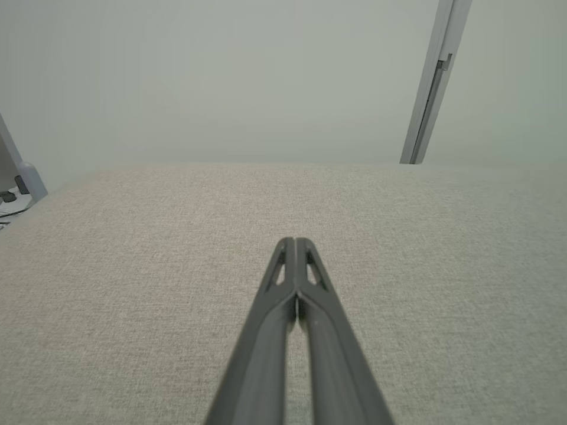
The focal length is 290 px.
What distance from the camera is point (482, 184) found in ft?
1.217

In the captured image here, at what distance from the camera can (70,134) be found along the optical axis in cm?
71.2

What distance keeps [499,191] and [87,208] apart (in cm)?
50.4

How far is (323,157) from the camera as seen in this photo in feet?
2.438

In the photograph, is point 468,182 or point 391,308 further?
point 468,182

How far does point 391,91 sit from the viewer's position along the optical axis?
25.81 inches

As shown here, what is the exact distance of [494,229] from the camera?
27.9 centimetres

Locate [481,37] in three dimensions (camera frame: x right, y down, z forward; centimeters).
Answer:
(42.8, -38.2, 59.9)

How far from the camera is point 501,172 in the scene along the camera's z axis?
414 mm

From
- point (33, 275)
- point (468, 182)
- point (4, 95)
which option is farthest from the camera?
point (4, 95)

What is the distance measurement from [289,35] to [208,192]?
42.7 centimetres

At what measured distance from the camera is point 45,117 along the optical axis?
0.690 meters

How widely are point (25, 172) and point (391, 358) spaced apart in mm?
948

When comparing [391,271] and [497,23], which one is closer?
[391,271]

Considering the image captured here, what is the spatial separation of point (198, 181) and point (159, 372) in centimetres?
26.4

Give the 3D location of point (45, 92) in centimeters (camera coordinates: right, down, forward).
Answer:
(-52.0, -26.4, 66.0)

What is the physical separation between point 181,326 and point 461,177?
0.397m

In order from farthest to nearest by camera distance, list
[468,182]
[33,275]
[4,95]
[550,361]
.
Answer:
1. [4,95]
2. [468,182]
3. [33,275]
4. [550,361]

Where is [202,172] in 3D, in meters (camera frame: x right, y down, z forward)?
(-0.114, -0.058, 0.428)

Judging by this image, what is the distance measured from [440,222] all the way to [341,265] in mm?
130

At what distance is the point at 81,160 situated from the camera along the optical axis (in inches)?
29.44

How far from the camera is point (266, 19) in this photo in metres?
0.588

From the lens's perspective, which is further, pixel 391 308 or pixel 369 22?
pixel 369 22
